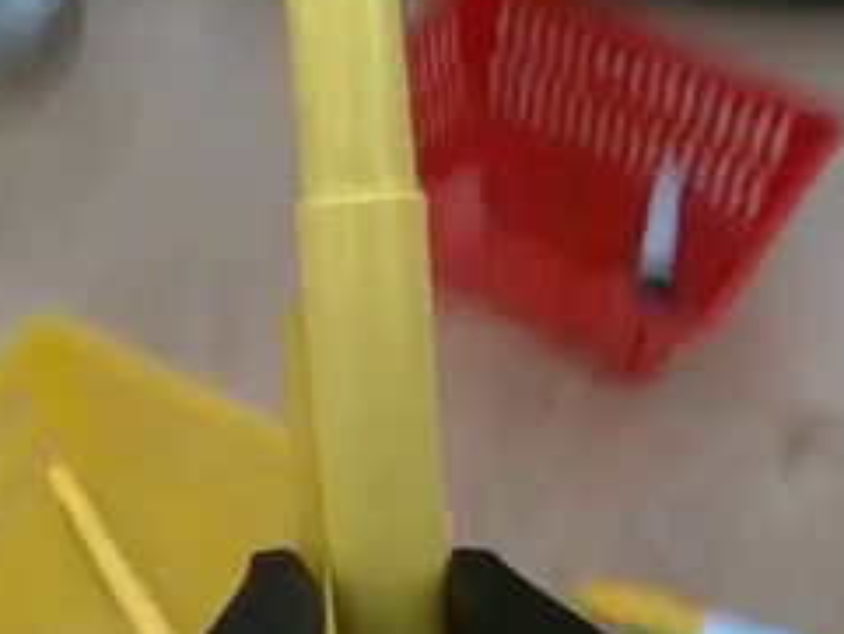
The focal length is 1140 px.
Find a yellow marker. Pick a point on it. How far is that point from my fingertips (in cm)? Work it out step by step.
Where the fingertips would meet: pixel (370, 596), depth ≈ 11.0 cm
Yellow marker: pixel (355, 246), depth ≈ 9.8 cm
Forward = object depth - fingertip depth = 9.8 - 11.0 = -1.2 cm
Right of the fingertips ≈ -0.2 cm
Down from the fingertips ≈ -3.2 cm
Straight-line distance = sqrt(forward^2 + right^2 + down^2) = sqrt((-1.2)^2 + (-0.2)^2 + (-3.2)^2) = 3.4 cm
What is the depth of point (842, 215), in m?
0.432
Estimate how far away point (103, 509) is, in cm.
38.0
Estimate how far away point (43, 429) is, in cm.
37.2
